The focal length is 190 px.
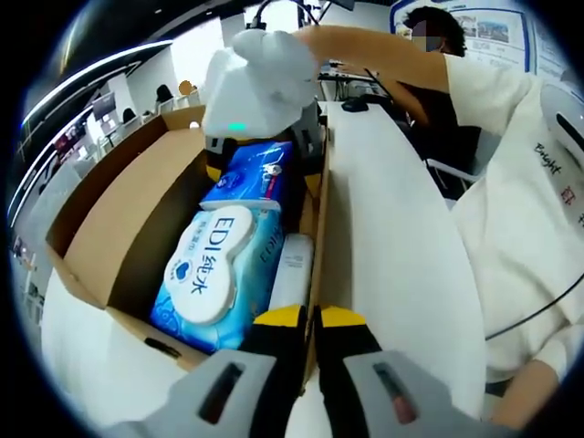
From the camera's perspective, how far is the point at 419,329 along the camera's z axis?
0.465 ft

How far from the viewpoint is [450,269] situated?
0.583 feet

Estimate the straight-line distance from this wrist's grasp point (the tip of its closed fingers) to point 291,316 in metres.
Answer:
0.03

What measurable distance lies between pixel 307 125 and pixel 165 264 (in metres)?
0.20

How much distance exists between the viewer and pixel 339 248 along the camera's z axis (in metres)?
0.21

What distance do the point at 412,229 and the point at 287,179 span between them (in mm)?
171

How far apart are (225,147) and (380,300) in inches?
9.37

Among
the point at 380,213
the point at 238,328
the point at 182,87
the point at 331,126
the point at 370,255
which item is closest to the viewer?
the point at 238,328

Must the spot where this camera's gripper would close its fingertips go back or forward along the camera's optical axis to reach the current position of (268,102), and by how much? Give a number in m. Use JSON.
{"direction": "back", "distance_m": 0.028}

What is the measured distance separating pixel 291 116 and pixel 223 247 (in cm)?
11.1

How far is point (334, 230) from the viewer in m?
0.23

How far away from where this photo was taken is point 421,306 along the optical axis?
0.16 m

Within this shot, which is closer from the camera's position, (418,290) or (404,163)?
(418,290)

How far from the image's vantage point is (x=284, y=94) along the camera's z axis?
0.327 feet

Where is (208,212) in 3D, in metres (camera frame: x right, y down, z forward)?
(-0.100, -0.010, 0.178)

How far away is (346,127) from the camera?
0.43 metres

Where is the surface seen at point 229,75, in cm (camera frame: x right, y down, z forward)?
(-4.4, -8.5, 7.9)

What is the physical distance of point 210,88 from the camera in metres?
0.09

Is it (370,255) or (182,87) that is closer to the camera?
(370,255)

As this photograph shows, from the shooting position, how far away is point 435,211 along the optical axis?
0.24 m

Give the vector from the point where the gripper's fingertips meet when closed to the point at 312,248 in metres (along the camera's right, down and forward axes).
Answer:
(0.009, -0.026, 0.053)

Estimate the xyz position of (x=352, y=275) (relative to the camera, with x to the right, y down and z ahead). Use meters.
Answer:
(0.049, 0.055, 0.190)

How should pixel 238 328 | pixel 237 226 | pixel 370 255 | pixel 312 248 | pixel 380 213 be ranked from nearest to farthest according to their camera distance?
pixel 238 328 < pixel 237 226 < pixel 312 248 < pixel 370 255 < pixel 380 213

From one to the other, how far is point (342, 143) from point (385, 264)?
10.87 inches

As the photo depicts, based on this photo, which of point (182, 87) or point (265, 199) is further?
point (182, 87)

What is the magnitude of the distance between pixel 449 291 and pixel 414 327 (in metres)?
0.06

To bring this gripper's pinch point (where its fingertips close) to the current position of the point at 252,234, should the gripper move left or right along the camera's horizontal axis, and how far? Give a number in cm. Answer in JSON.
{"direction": "left", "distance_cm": 4.2}
